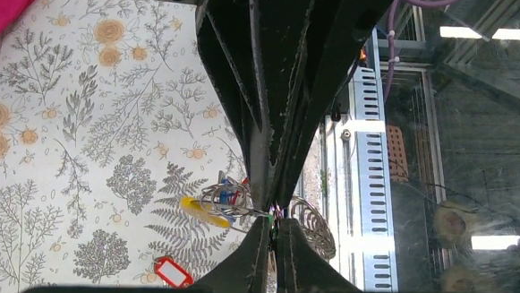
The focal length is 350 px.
Question: How far apart are the fingertips and the red-tagged key at (173,274)? (in cm)
Answer: 28.5

